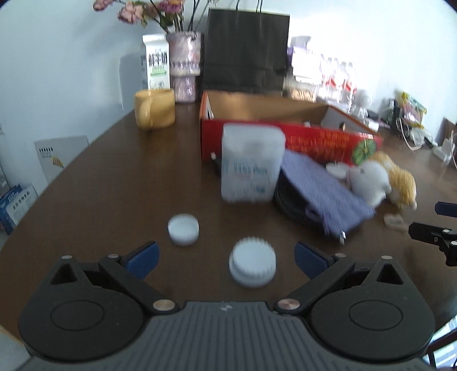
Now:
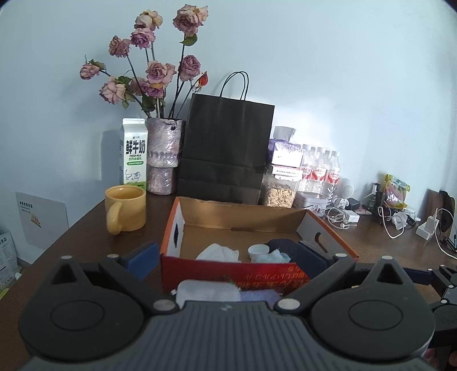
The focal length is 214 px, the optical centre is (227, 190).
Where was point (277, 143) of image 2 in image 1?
[295, 47]
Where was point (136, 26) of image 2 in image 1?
out of view
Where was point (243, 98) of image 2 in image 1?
[259, 10]
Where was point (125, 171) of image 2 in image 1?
[149, 82]
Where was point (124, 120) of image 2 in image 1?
[144, 37]
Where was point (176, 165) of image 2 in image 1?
[198, 73]
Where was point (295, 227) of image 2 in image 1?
[319, 119]
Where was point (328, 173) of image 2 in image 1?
[346, 82]
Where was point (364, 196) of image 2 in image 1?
[382, 109]
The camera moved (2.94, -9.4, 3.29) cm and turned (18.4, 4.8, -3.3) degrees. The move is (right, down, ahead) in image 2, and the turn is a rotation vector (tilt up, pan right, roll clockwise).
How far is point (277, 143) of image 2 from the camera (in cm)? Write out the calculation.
Same point in image 1: (295, 47)
Lens distortion: too large to triangulate
Depth by eye ≈ 59.9 cm
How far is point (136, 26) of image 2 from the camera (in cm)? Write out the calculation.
Same point in image 1: out of view, so can't triangulate
Depth by eye ≈ 39.7 cm
